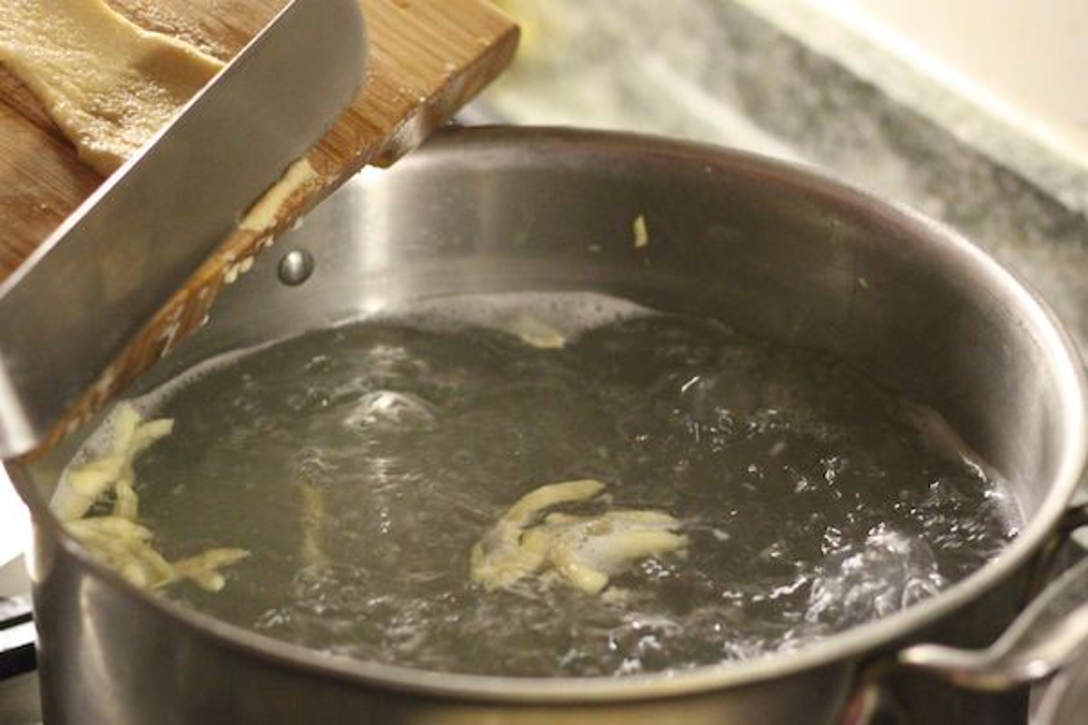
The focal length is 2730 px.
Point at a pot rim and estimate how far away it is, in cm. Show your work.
Pixel: (717, 671)
Endpoints: (158, 613), (1065, 338)
Size in the image = √((1065 - 158)² + (613 - 338)²) = 948 px
True size ≈ 24.0 cm
Distance from the camera = focal length · true size / size in the image = 2730 · 24.0 / 948 = 69.1 cm
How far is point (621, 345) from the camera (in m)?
0.925
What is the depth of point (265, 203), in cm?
78.6
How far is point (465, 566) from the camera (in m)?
0.797
